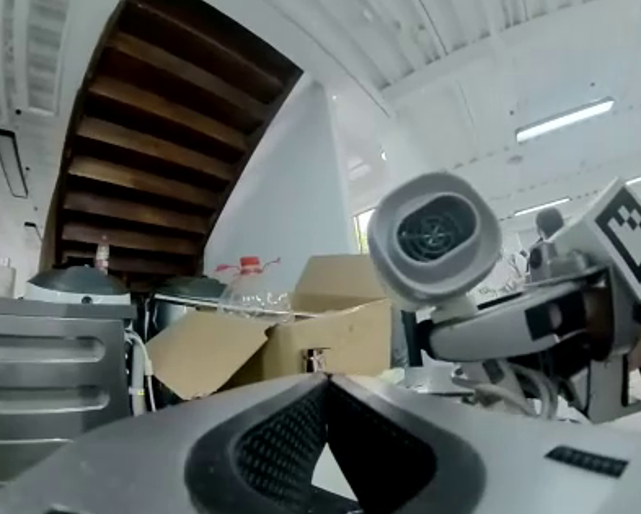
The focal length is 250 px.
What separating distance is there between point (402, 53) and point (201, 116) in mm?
1639

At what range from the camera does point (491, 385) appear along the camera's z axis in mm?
148

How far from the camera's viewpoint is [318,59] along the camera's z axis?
139.3 cm

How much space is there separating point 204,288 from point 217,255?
79.3 centimetres

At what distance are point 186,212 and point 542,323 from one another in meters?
2.418

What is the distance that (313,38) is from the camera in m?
1.236

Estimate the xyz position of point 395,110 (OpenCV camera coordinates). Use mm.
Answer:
(697, -1375, 2044)

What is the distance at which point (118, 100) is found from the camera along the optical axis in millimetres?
1118

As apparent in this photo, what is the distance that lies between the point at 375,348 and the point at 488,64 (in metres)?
2.246

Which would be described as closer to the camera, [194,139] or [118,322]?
[118,322]

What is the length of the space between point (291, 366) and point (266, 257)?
4.134 ft

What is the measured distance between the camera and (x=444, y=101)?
2072 millimetres

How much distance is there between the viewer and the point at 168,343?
642mm

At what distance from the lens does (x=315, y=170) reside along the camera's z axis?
5.100ft

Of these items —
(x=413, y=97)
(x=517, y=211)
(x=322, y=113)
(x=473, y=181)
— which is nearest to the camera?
(x=322, y=113)

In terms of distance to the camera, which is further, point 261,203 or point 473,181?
point 473,181

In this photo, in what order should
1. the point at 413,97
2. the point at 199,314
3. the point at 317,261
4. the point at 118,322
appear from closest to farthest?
1. the point at 118,322
2. the point at 199,314
3. the point at 317,261
4. the point at 413,97

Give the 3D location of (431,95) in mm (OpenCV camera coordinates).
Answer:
(987, -1448, 1856)

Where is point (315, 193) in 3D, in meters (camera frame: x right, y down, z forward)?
(-0.031, -0.405, 1.533)

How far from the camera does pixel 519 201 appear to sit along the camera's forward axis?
13.133ft

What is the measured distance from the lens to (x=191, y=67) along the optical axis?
127.6 centimetres

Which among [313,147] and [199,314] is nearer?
[199,314]

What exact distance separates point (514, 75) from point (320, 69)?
192.3 centimetres
